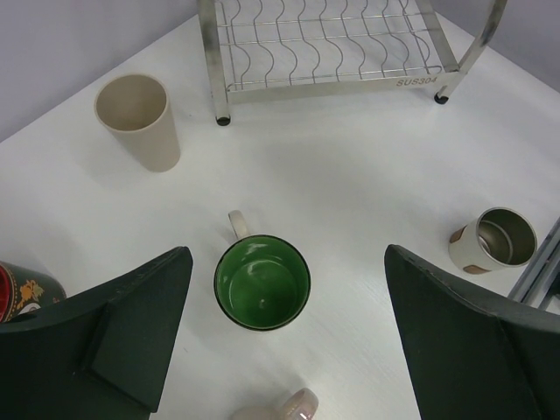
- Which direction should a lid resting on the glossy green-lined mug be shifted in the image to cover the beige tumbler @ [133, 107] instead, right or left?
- Left
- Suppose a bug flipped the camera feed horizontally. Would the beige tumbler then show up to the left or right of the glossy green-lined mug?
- Right
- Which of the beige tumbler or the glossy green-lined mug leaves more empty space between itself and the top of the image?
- The glossy green-lined mug
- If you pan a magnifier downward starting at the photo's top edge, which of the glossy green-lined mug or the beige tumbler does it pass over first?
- The beige tumbler
